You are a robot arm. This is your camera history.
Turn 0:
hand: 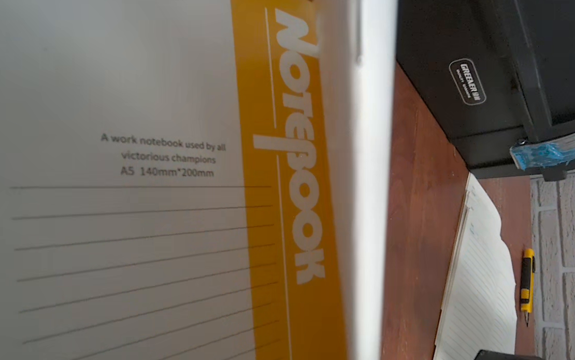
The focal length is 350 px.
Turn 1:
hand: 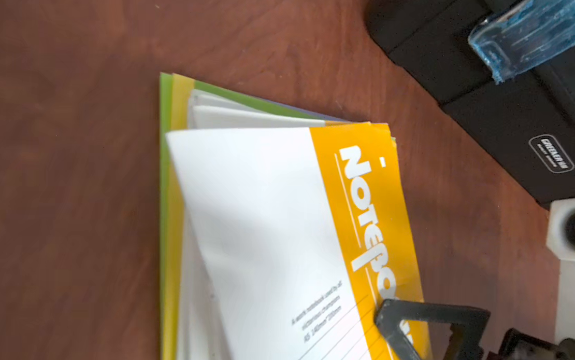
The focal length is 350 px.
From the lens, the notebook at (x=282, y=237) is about 178 millimetres away.
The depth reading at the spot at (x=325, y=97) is 244 millimetres.
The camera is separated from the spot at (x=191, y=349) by 161 millimetres.
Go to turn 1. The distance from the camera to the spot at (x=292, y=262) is 178 millimetres.
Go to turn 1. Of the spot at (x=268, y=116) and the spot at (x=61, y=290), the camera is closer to the spot at (x=61, y=290).
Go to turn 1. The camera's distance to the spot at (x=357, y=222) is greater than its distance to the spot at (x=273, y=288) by 35 millimetres.
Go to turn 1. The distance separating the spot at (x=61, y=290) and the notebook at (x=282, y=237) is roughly 89 millimetres.
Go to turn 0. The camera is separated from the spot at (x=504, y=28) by 244 millimetres.
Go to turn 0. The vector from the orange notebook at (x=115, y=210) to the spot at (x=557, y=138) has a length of 386 millimetres.
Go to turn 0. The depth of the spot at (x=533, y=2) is 227 millimetres.
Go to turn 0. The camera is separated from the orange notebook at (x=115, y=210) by 141 millimetres.
